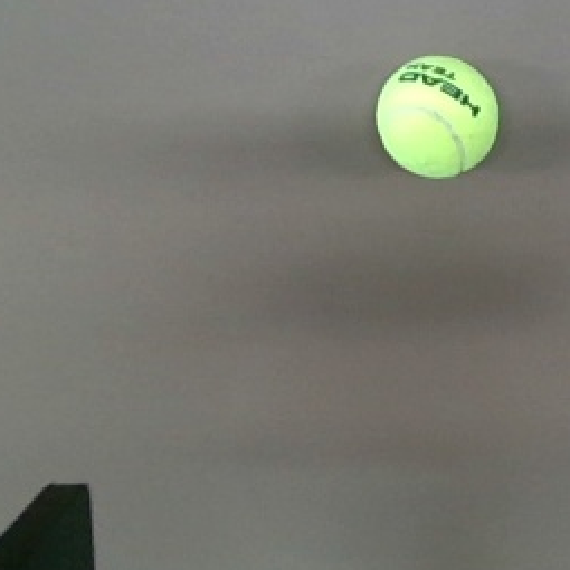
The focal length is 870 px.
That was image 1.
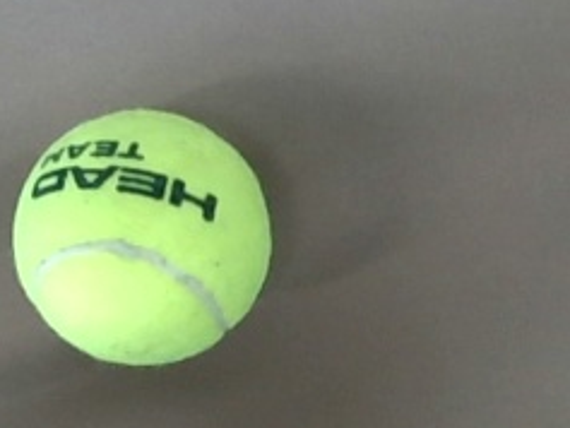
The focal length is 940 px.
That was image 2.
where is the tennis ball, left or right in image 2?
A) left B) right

A

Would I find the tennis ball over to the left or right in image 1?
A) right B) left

A

